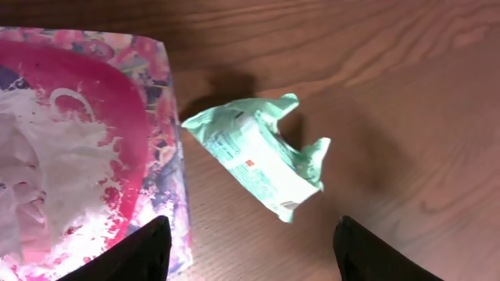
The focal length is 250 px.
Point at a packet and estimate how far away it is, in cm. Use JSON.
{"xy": [262, 156], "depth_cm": 16.9}
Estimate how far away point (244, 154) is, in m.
0.171
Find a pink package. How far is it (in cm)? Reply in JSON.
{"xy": [70, 156], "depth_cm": 10.2}
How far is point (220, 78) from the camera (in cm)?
19.8
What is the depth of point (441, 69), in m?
0.348
